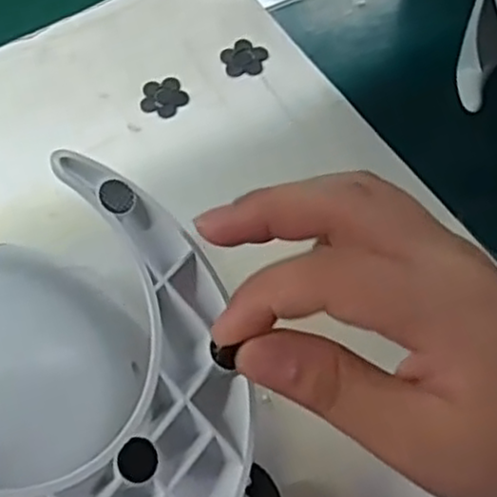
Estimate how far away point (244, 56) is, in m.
0.407
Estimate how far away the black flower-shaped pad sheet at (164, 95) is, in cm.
39.8
